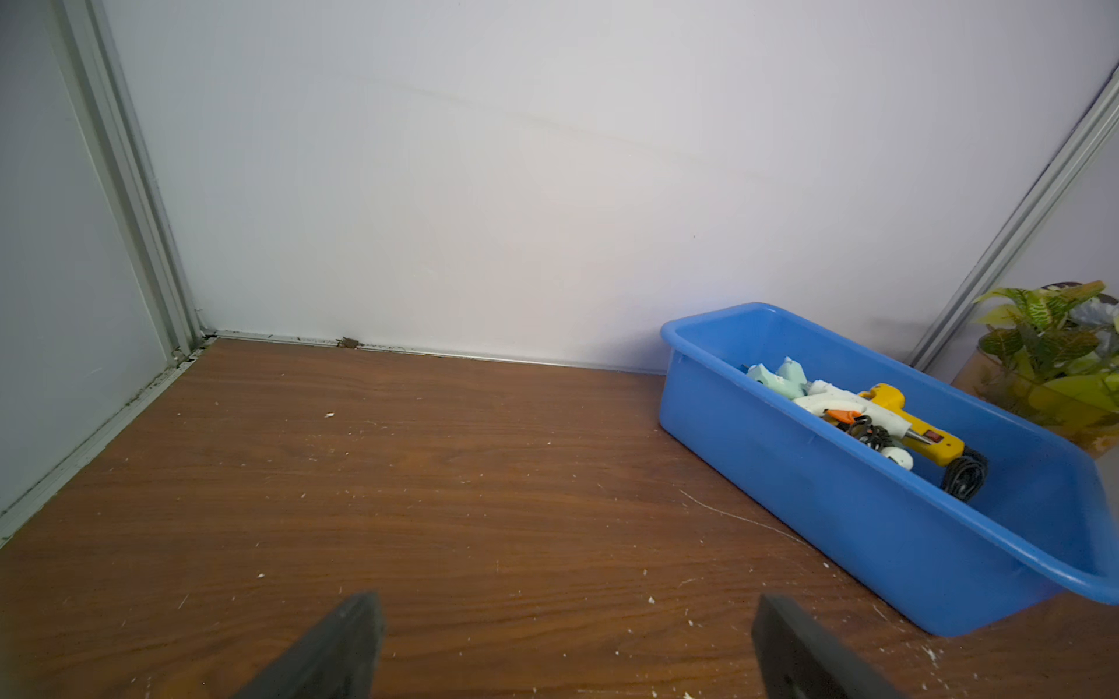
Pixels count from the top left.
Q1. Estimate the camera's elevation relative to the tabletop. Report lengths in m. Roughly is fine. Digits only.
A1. 0.30

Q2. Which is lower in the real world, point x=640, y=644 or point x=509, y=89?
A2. point x=640, y=644

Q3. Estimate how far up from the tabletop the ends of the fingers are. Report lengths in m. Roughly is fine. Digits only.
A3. 0.20

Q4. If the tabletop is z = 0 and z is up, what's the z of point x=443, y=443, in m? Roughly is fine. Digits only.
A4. 0.00

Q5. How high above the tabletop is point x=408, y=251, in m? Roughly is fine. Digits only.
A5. 0.12

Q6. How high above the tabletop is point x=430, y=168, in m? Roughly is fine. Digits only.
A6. 0.22

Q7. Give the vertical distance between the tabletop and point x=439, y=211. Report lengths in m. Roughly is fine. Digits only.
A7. 0.17

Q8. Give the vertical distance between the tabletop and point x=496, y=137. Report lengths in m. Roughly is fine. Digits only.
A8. 0.27

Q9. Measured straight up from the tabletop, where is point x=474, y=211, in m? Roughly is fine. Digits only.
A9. 0.18

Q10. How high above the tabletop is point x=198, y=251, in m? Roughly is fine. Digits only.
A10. 0.08

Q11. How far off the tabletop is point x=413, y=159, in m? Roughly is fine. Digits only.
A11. 0.23

